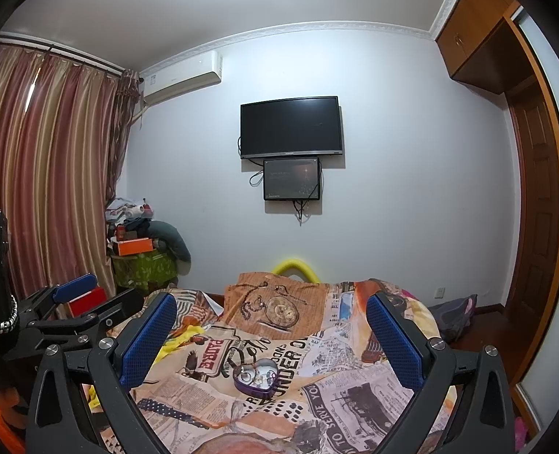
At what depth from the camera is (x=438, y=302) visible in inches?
56.60

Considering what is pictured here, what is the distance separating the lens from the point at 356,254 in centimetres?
155.4

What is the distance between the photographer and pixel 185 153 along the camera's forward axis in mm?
1755

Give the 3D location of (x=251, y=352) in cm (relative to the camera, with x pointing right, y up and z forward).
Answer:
(-6.9, -32.6, 51.9)

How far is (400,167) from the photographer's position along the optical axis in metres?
1.404

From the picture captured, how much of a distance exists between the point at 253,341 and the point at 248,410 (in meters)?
0.278

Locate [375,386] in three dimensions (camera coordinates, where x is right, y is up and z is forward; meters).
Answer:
(0.205, -0.328, 0.350)

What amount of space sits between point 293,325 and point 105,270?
1.638 m

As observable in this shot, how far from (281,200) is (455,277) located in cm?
154.4

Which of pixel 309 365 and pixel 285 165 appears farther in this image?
pixel 285 165

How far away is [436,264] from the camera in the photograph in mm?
1416

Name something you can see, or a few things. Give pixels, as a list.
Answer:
- curtain (46, 173)

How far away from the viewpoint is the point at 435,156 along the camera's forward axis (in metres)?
1.324

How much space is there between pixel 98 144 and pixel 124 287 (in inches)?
50.97

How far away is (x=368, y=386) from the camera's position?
351 millimetres

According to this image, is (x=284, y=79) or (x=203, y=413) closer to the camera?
(x=203, y=413)

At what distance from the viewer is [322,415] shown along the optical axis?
28.1 cm

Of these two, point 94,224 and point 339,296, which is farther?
point 94,224
